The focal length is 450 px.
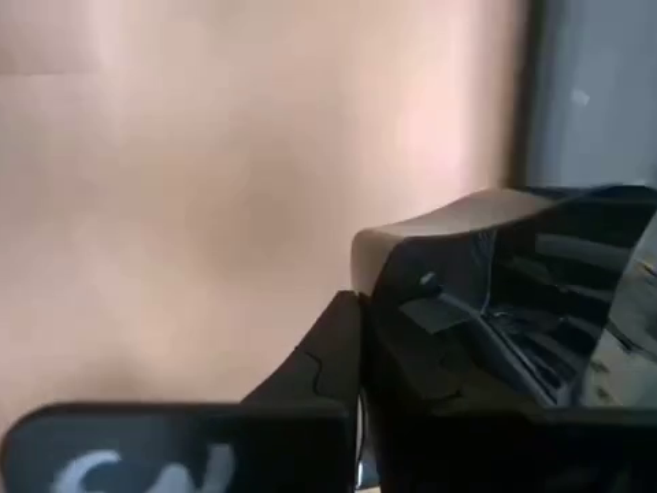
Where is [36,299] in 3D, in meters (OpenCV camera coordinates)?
(-0.093, 0.017, 0.137)

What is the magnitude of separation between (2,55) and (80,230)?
0.174 feet

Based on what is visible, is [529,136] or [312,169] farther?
[529,136]

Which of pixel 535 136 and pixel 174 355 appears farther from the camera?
pixel 535 136

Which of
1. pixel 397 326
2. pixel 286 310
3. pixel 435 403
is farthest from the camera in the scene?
pixel 286 310

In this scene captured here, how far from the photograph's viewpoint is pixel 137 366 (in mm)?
162

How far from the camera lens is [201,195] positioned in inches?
6.27

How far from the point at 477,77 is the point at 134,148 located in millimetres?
165

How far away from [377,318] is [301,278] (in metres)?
0.108

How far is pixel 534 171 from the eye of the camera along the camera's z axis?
0.245m

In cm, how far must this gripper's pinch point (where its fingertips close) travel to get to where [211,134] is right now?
8.8

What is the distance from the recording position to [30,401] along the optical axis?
0.144m

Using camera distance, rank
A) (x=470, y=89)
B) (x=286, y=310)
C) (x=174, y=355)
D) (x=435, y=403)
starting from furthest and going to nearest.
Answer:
(x=470, y=89)
(x=286, y=310)
(x=174, y=355)
(x=435, y=403)

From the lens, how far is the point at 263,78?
16.1 cm

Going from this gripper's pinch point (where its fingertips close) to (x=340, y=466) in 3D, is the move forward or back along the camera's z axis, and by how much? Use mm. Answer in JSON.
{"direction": "back", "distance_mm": 75}

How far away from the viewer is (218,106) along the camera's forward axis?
15.4cm

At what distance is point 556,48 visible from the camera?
22.4 cm

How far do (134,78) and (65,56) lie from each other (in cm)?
2.0

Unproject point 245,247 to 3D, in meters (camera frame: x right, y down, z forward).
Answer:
(-0.033, 0.000, 0.174)

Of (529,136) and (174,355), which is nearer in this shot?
(174,355)

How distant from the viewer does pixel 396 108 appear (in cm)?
19.9

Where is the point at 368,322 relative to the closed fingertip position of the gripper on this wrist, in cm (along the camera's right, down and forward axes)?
(0.1, -0.3, -2.2)

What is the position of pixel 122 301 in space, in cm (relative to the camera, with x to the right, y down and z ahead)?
(-7.2, 1.9, 15.3)

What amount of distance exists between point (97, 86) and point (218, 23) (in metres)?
0.045

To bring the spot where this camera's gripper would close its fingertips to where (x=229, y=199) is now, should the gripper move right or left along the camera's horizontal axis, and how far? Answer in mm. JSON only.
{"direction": "left", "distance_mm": 44}

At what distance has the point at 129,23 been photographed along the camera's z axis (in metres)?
0.132

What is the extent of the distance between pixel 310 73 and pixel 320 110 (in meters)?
0.015
